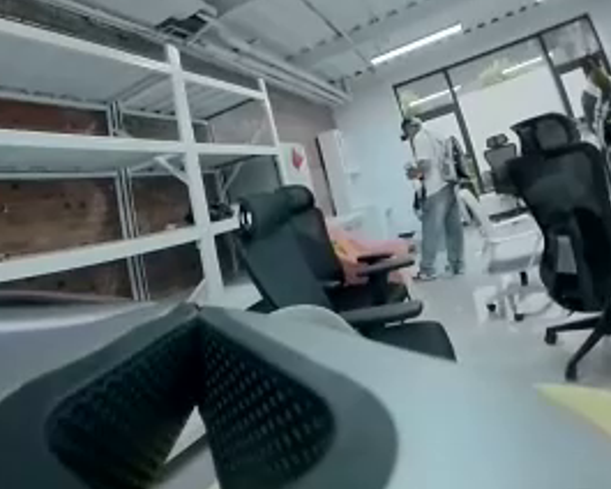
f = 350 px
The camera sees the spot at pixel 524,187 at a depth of 1.51 m.
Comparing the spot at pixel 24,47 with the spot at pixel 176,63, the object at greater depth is the spot at pixel 176,63.
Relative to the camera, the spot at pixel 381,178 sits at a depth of 4.78 m.
